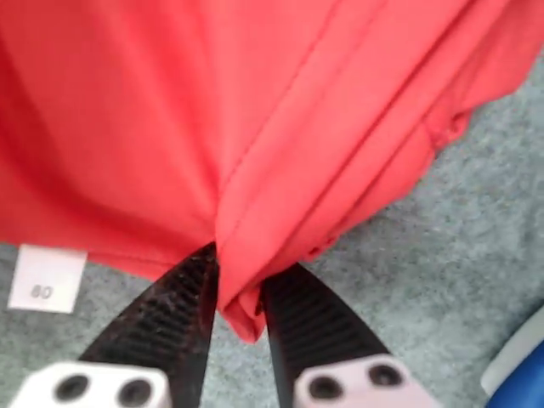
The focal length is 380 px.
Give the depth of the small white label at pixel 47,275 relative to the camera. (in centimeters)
Depth: 13.3 cm.
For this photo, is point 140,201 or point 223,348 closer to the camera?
The nearer one is point 140,201.
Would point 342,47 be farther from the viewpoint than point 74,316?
nope
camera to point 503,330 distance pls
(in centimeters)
13.9 cm, roughly.
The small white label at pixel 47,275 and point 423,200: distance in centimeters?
About 12.7 cm, straight-line.
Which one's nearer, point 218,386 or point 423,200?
I'd say point 423,200.
